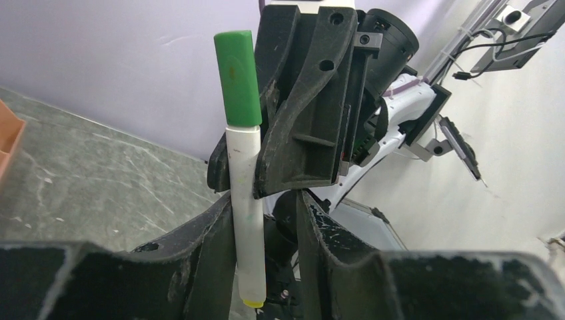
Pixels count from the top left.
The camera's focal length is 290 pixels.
Estimate the depth separation of pixel x=411, y=242 relative to pixel x=302, y=39. (Unit: centimeters) Round it. Answer in JSON.
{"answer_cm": 128}

Not the pixel distance, the real one: how far is pixel x=402, y=131 from pixel x=302, y=39? (Unit: centimeters) Round it. Answer in JSON.
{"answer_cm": 38}

Determine whether pixel x=182, y=281 is located at a distance greater than 15 cm from the camera. Answer in JSON.
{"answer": false}

Pixel x=488, y=94 is how far from pixel x=38, y=48? (Unit: centimeters) Round it. Answer in JSON.
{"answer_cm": 133}

What's the depth of pixel x=532, y=84 in this frame? (Unit: centimeters) Round it. Answer in JSON.
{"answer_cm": 108}

Ranking pixel x=488, y=94 and pixel x=38, y=48 by distance from the camera, which comes out farther? Answer in JSON.
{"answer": "pixel x=488, y=94"}

